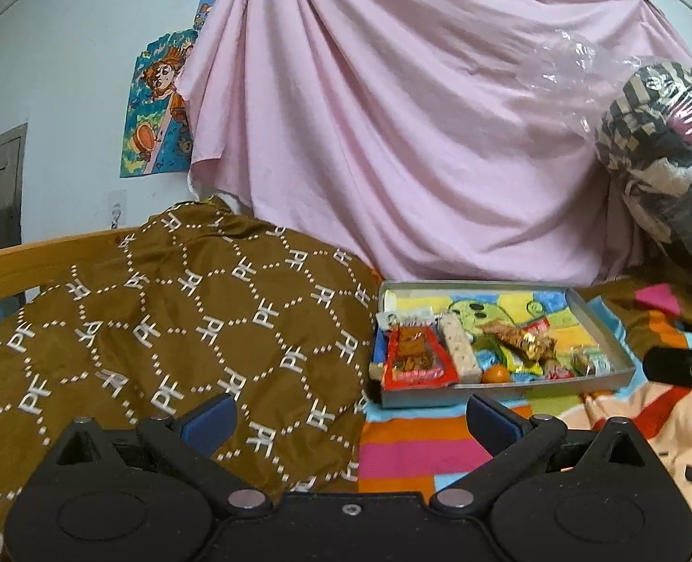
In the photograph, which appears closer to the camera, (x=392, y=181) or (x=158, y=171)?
(x=392, y=181)

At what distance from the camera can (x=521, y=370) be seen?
1.242 ft

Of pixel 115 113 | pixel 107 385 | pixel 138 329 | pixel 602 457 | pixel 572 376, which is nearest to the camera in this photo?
pixel 602 457

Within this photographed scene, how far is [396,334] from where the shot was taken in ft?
1.475

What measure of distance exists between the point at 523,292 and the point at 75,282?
2.190ft

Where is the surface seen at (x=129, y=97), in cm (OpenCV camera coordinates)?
(-53.1, -46.5, 67.3)

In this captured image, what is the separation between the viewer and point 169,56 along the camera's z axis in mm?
650

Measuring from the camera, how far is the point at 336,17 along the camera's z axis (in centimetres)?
57.7

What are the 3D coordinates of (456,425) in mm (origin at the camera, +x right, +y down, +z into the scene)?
(120, 154, 348)

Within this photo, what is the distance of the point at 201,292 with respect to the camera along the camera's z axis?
400 millimetres

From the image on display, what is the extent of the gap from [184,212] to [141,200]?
1.127 ft

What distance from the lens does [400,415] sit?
1.223ft

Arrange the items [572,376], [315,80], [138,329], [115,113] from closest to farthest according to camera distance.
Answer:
[138,329] < [572,376] < [315,80] < [115,113]

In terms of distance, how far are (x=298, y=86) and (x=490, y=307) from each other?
51.4 centimetres

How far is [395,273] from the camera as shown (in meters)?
0.622

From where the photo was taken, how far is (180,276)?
40.1 centimetres

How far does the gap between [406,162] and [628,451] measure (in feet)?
2.038

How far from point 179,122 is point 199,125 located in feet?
0.454

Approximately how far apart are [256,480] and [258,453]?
0.027m

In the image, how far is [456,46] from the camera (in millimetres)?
594

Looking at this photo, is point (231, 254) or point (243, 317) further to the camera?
point (231, 254)

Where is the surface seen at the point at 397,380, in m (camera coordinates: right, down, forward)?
(0.056, 0.109, 0.377)

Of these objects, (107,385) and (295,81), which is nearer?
(107,385)
